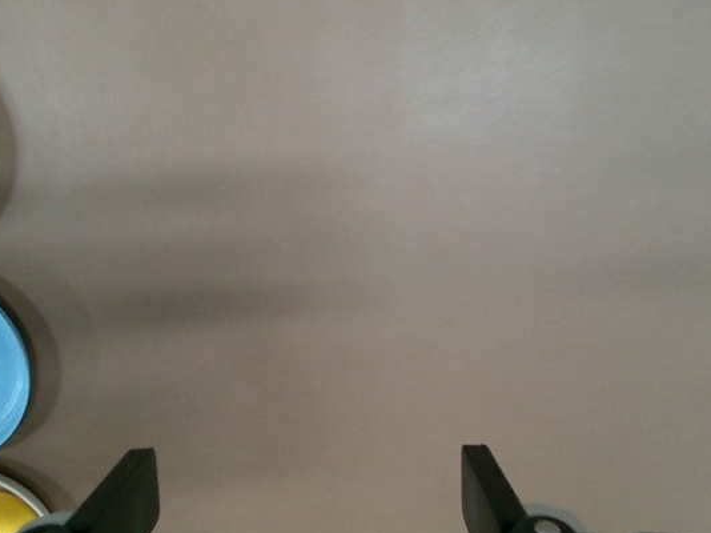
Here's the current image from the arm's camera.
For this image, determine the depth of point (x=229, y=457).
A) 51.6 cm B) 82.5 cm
A)
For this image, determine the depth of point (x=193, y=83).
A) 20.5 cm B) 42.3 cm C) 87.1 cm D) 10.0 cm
B)
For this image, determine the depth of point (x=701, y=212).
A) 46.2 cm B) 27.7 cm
A)
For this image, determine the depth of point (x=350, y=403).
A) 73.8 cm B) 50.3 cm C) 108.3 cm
B)
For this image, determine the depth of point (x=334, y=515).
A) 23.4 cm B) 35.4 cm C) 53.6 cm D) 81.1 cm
C)
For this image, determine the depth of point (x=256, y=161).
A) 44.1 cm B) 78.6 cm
A)
